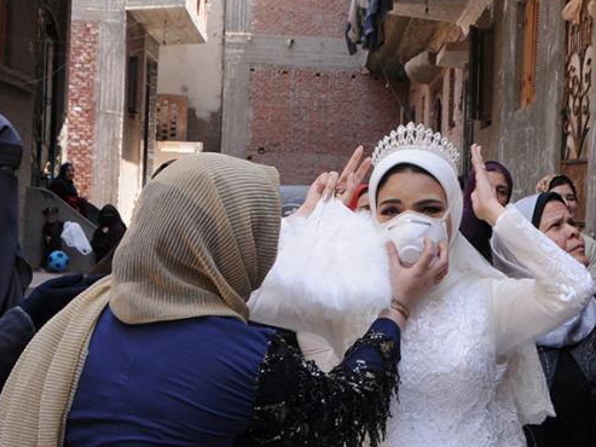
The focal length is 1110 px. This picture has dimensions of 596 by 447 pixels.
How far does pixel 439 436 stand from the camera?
3099 millimetres

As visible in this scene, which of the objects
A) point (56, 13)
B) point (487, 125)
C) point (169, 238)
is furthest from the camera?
point (56, 13)

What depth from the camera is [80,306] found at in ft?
8.17

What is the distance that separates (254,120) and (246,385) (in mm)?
25883

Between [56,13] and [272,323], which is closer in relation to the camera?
[272,323]

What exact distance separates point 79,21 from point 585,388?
862 inches

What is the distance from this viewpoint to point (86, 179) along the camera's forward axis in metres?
23.2

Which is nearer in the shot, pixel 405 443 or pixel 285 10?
pixel 405 443

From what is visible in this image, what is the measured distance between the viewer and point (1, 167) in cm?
359

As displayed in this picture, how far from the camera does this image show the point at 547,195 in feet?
13.3

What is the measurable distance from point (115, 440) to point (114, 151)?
21.7 meters

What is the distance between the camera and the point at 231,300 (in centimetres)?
246

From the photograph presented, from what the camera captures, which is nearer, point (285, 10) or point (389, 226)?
point (389, 226)

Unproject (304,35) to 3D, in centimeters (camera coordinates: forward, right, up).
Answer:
(2795, 17, 473)

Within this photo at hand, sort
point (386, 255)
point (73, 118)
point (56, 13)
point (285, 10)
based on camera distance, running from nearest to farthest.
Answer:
1. point (386, 255)
2. point (56, 13)
3. point (73, 118)
4. point (285, 10)

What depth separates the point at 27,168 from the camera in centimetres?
1559

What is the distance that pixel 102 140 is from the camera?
23.4 m

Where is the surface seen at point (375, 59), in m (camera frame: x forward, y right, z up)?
(24.85, 1.75, 3.68)

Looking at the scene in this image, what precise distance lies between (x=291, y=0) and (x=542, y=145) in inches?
734

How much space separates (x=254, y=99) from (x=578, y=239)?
2434 cm

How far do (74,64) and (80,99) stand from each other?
0.86 m

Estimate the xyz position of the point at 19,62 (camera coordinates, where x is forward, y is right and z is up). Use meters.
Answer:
(15.11, -3.67, 2.15)

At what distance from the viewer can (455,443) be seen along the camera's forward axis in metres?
3.08
